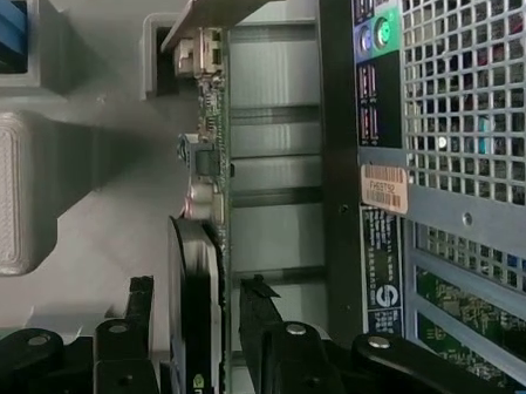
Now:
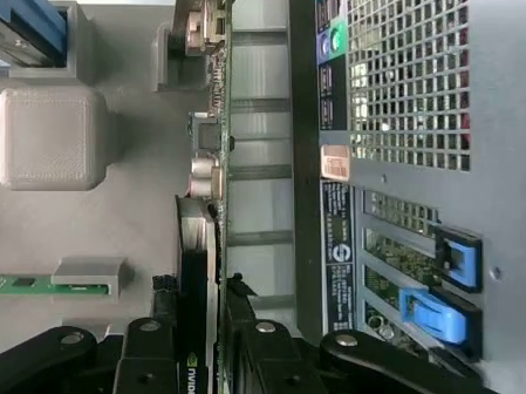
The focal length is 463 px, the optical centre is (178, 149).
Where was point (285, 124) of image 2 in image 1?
[314, 138]
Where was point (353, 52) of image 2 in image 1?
[410, 48]
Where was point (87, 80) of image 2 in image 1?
[58, 87]
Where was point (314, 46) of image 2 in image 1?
[350, 41]
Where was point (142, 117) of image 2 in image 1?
[133, 132]
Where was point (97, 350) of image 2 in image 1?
on the gripper
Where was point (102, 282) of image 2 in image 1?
hidden
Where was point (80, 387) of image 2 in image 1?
on the gripper
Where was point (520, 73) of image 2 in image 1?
out of view
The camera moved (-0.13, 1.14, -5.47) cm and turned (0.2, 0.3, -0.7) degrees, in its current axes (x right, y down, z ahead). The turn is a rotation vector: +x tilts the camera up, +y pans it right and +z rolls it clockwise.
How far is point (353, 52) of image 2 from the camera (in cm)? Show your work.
Same point in image 1: (410, 48)
Lens distortion: small
With the camera's turn undone = (410, 48) rotated by (-0.2, -0.3, 0.7) degrees = (408, 53)
Parallax in x = 408 - 353 = 55 px
Pixels from centre = 408 - 178 = 230 px
Depth = (focal length * move right - pixels from centre * move ahead) / parallax = (463 * (-0.13) - 230 * (-5.47)) / 55 = (-60.19 - (-1258.1)) / 55 = 1197.91 / 55 = 21.8 cm
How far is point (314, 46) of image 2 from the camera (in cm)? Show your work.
Same point in image 1: (350, 41)
Lens distortion: small
With the camera's turn undone = (350, 41) rotated by (-0.2, -0.3, 0.7) degrees = (348, 45)
Parallax in x = 348 - 314 = 34 px
Pixels from centre = 348 - 178 = 170 px
Depth = (focal length * move right - pixels from centre * move ahead) / parallax = (463 * (-0.13) - 170 * (-5.47)) / 34 = (-60.19 - (-929.9)) / 34 = 869.71 / 34 = 25.6 cm
